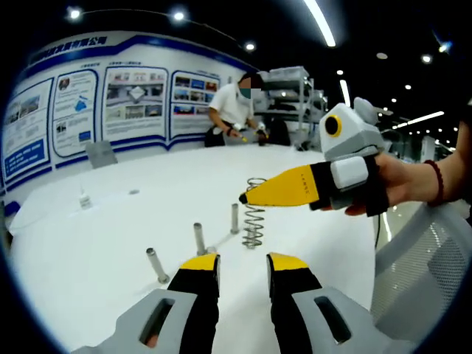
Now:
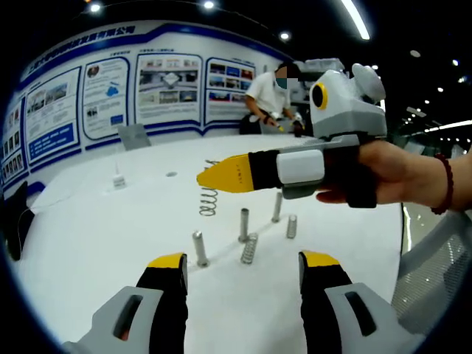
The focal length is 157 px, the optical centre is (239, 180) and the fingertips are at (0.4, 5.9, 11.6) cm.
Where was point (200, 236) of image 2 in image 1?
[153, 253]
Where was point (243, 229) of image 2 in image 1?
[199, 244]
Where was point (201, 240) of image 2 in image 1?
[156, 257]
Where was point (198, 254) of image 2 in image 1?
[156, 270]
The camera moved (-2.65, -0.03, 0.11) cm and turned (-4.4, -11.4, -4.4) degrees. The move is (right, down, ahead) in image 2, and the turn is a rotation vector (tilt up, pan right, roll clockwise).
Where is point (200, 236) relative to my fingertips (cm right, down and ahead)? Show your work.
In image 1: (153, 253)
Lens distortion: too large to triangulate
Depth ≈ 16.5 cm
Right of the camera ≈ -4.5 cm
Down from the camera ≈ 6.3 cm
Offset = (right, down, depth) - fingertips = (-4.5, 6.3, 16.5) - (0.4, 5.9, 11.6) = (-4.9, 0.4, 4.9) cm
Would the fingertips close on that exact spot? no
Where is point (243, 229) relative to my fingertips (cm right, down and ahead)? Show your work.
In image 1: (199, 244)
Lens distortion: too large to triangulate
Depth ≈ 22.2 cm
Right of the camera ≈ 0.4 cm
Down from the camera ≈ 7.2 cm
Offset = (right, down, depth) - fingertips = (0.4, 7.2, 22.2) - (0.4, 5.9, 11.6) = (0.0, 1.3, 10.6) cm
Would the fingertips close on that exact spot? no
